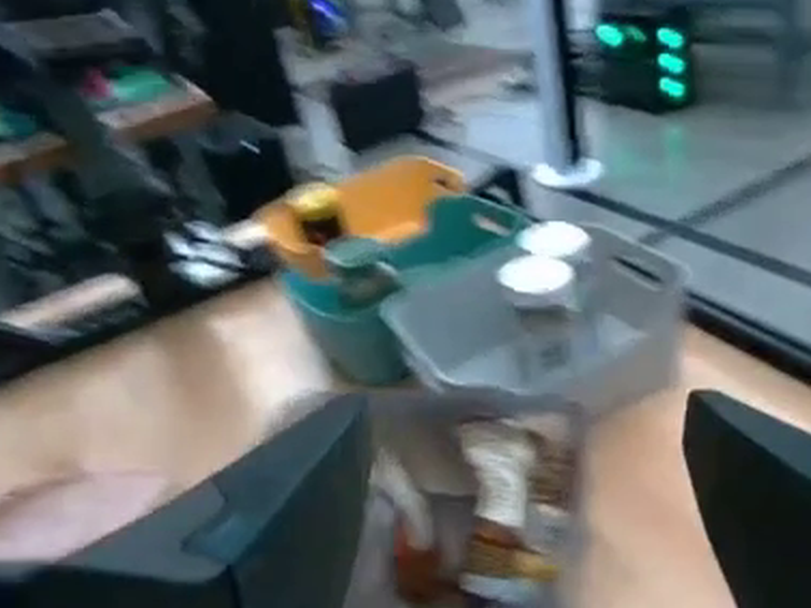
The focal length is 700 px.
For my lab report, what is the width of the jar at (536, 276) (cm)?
4.0 centimetres
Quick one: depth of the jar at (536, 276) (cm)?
45.7 centimetres
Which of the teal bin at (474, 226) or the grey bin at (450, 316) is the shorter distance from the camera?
The grey bin
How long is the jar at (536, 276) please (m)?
0.080 metres
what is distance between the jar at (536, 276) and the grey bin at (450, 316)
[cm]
13.2 centimetres
